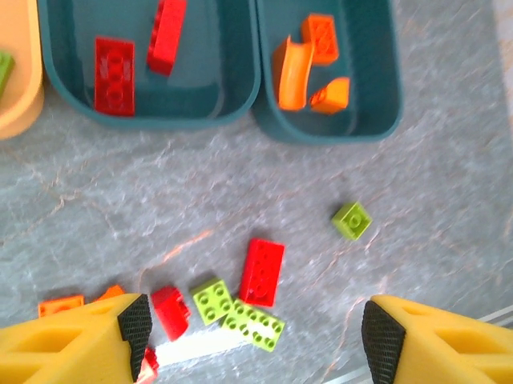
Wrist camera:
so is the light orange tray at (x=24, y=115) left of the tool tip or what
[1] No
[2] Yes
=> 2
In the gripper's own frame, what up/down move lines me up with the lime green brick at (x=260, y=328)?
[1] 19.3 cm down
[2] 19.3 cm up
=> 1
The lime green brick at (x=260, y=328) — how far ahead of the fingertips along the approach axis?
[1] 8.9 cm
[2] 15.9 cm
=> 2
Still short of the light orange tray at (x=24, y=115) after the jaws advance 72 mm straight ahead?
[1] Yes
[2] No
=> 1
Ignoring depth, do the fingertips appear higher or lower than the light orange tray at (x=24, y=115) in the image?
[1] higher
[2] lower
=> 2
